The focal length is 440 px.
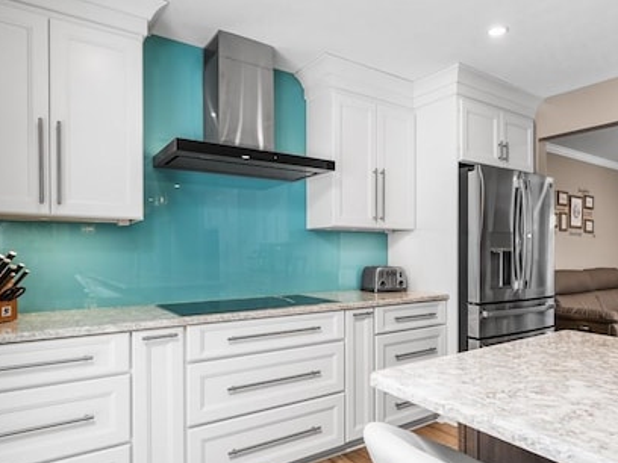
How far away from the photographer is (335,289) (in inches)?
126

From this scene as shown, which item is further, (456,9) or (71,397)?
(456,9)

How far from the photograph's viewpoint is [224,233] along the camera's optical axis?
109 inches

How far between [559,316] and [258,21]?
3.71 m

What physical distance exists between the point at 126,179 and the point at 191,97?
755mm

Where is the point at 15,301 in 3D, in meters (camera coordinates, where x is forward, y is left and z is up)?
(2.00, 1.23, -0.30)

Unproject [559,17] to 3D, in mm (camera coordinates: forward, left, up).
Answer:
(2261, -1330, 1132)

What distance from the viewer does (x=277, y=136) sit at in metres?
3.04

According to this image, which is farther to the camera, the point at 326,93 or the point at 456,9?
the point at 326,93

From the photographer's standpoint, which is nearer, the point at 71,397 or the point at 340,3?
the point at 71,397

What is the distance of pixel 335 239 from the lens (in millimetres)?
3217

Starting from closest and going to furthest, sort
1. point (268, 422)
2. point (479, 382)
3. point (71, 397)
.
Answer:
point (479, 382), point (71, 397), point (268, 422)

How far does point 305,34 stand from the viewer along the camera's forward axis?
2578 millimetres

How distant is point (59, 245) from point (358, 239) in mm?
1888

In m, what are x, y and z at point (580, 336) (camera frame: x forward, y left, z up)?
(1.51, -0.99, -0.38)

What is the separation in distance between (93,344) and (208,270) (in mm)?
935

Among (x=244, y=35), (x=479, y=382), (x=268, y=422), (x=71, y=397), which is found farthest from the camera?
(x=244, y=35)

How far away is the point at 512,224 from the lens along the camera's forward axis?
2.97m

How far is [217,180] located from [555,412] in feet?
7.47

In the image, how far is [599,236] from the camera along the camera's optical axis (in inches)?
228

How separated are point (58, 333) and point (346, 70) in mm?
2179

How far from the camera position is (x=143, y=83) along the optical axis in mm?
2456

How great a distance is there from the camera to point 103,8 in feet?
7.18
